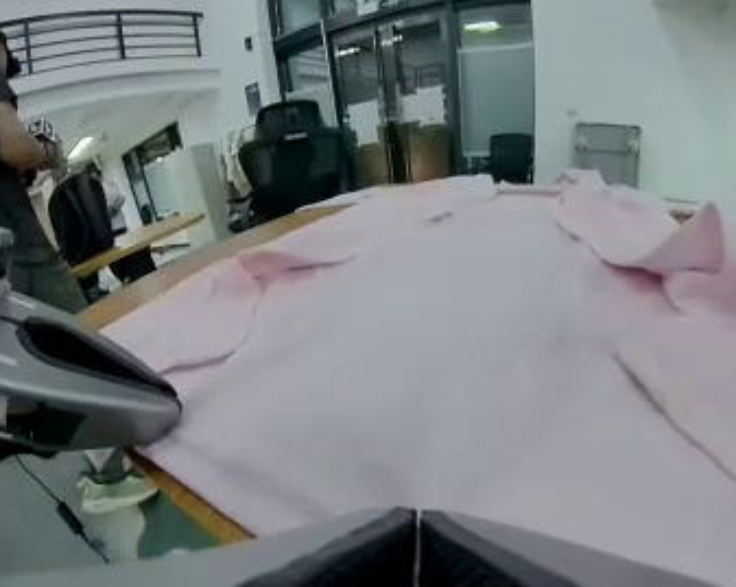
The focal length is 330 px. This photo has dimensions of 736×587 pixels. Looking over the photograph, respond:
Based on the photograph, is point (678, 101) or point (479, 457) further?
point (678, 101)

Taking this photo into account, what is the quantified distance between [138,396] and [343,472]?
0.11m

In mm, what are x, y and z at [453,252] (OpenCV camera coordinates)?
(92, -47, 355)

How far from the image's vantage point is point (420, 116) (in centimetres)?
393.6

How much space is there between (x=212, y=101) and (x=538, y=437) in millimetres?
6379

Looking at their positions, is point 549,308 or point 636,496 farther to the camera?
point 549,308

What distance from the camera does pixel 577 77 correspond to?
2.63 meters

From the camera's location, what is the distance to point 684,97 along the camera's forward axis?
2.11 m

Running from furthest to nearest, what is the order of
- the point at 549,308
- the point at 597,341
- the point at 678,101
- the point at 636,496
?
the point at 678,101
the point at 549,308
the point at 597,341
the point at 636,496

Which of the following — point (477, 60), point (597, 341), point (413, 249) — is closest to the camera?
point (597, 341)

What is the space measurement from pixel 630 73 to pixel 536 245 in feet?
12.01

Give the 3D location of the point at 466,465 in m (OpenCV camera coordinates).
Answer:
(0.040, 0.072, 0.121)

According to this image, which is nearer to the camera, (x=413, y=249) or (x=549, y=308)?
(x=549, y=308)

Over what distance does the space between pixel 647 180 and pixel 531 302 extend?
146.68 inches

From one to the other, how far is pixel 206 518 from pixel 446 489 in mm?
106

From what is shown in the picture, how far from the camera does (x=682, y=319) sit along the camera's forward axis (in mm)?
171

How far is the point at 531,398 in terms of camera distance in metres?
0.15

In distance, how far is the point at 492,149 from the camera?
3493mm

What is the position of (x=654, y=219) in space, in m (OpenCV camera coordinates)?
(0.385, -0.119, 0.356)

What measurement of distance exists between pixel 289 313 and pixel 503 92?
4165 mm

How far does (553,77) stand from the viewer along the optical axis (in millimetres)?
2760

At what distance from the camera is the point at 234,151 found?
503.9cm

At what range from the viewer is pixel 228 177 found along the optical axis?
17.539 feet
